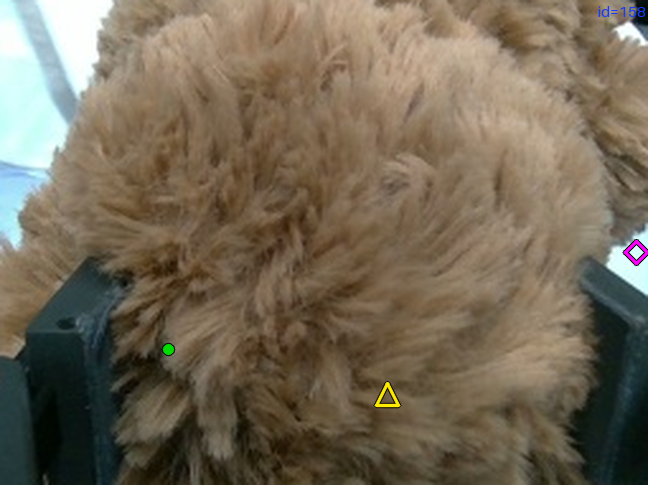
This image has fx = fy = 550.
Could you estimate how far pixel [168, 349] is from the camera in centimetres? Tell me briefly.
About 7.3 centimeters from the camera.
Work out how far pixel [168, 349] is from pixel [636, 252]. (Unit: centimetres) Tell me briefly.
My estimate is 26.4 centimeters.
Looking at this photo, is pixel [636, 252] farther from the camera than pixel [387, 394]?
yes
